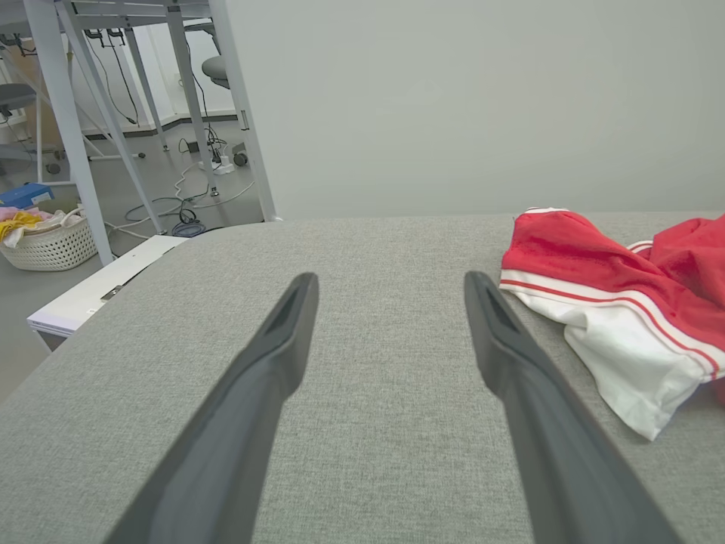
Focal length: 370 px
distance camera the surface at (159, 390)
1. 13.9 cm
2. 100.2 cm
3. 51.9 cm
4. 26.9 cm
4

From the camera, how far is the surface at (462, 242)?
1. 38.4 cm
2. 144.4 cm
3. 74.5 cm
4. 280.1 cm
1

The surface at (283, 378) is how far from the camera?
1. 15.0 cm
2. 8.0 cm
2

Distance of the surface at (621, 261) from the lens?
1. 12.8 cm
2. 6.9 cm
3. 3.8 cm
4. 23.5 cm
4

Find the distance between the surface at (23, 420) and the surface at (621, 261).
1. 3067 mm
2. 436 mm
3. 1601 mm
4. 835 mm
2

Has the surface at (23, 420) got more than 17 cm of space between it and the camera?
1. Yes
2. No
1

